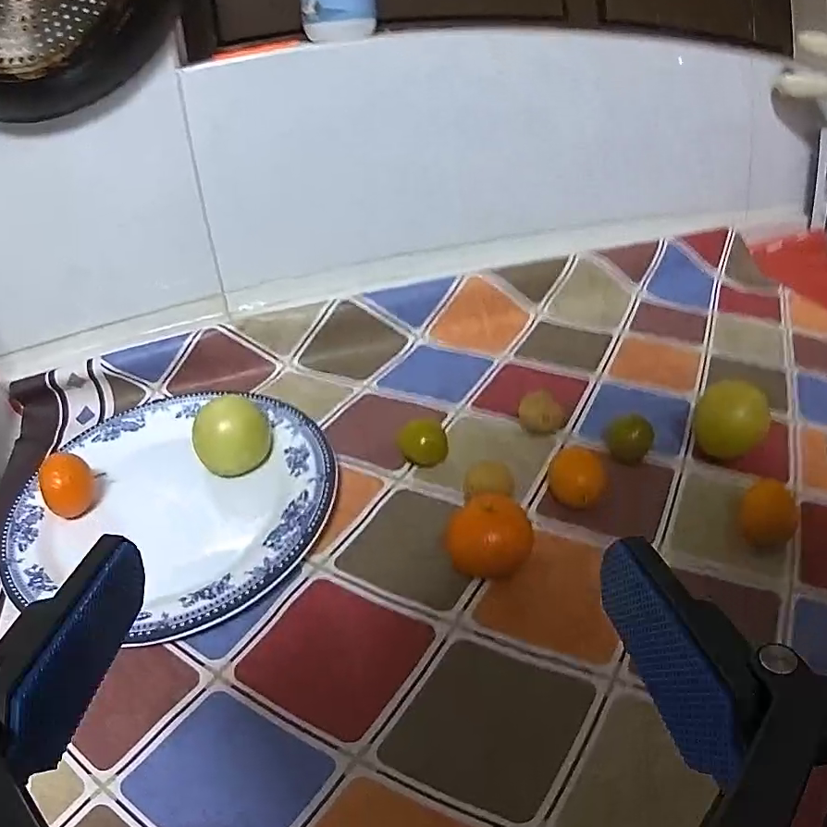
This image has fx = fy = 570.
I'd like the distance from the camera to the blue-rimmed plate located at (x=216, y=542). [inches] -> 11.5 inches
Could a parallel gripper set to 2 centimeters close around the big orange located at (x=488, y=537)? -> No
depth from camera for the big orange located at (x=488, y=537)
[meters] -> 0.243 meters
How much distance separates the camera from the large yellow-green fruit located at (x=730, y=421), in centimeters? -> 27.6 centimeters
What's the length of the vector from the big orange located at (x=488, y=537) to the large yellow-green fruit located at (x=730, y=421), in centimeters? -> 16.2 centimeters
